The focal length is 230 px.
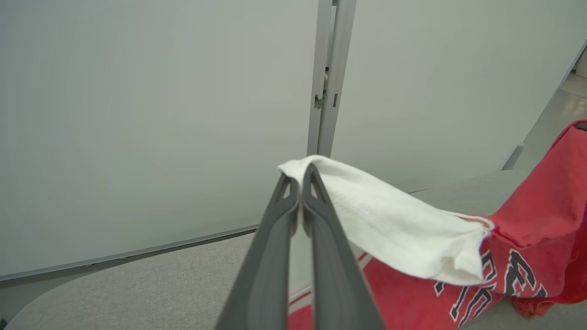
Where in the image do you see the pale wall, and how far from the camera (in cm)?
[137, 114], 45.4 cm

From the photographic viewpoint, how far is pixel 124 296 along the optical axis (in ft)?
0.91

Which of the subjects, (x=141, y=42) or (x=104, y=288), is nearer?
(x=104, y=288)

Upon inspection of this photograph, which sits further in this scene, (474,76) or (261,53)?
(474,76)

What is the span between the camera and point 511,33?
604mm

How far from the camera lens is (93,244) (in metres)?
0.60

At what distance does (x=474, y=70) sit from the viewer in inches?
25.11

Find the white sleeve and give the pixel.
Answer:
(390, 220)

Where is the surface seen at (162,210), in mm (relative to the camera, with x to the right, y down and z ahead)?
(-353, 143, 600)

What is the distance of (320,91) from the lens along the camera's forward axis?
54.8 cm

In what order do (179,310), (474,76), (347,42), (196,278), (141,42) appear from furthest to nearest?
1. (474,76)
2. (347,42)
3. (141,42)
4. (196,278)
5. (179,310)

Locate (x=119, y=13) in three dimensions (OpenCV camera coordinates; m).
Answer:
(-0.292, -0.244, 0.361)

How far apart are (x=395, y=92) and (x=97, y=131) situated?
0.71 meters

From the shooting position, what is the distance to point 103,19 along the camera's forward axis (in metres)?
0.36

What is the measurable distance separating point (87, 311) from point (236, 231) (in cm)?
46.9

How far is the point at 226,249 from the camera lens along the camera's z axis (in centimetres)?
34.6

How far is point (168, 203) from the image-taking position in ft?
1.95

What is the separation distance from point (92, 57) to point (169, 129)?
0.591 feet

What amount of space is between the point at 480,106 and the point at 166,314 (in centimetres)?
97.5
